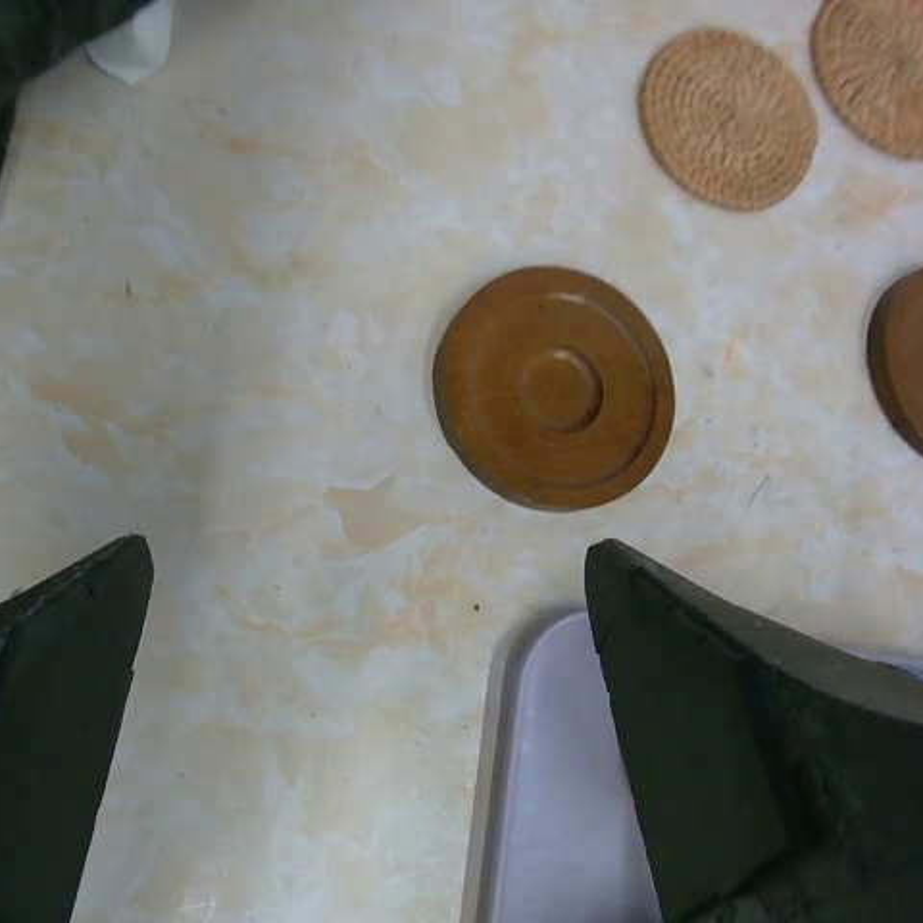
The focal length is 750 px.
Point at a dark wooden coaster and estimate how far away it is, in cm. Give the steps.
Location: (552, 366)
Edges: (467, 303), (643, 478)
Span in the image = sqrt((643 - 467)^2 + (478 - 303)^2) = 248 px
Actual span ≈ 10.7 cm
Distance = focal length * actual span / span in the image = 750 * 10.7 / 248 = 32.4 cm
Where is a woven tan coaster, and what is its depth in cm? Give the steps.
Location: (727, 116)
Edges: (660, 51), (796, 187)
Span in the image = sqrt((796 - 660)^2 + (187 - 51)^2) = 192 px
Actual span ≈ 9.7 cm
Distance = focal length * actual span / span in the image = 750 * 9.7 / 192 = 37.9 cm
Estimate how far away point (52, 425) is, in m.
0.288
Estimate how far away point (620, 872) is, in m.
0.301
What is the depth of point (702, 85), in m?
0.375
